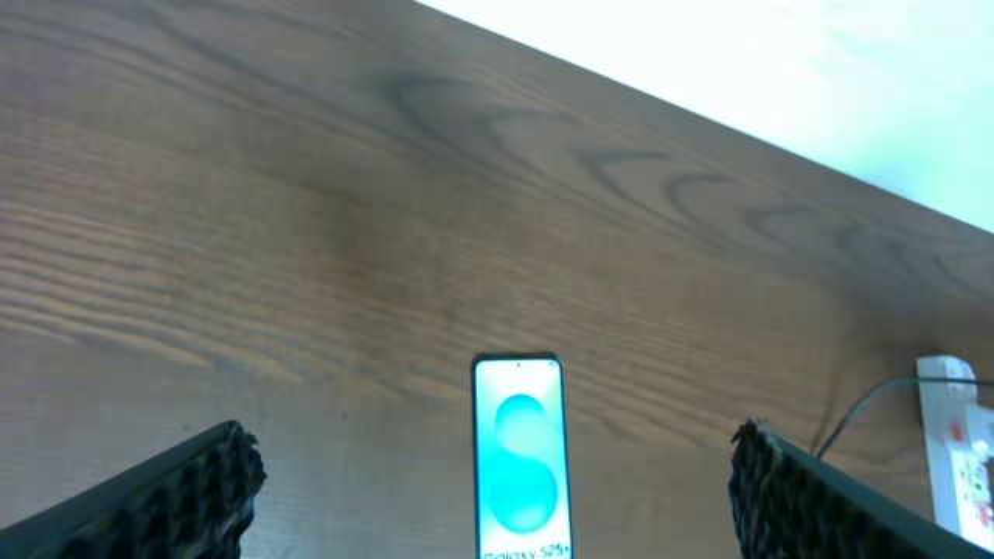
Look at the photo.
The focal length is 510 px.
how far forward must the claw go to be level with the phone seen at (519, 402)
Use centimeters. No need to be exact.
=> 24 cm.
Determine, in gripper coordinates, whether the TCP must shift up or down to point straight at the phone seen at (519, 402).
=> Down.
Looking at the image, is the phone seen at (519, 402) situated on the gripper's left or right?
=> Right.
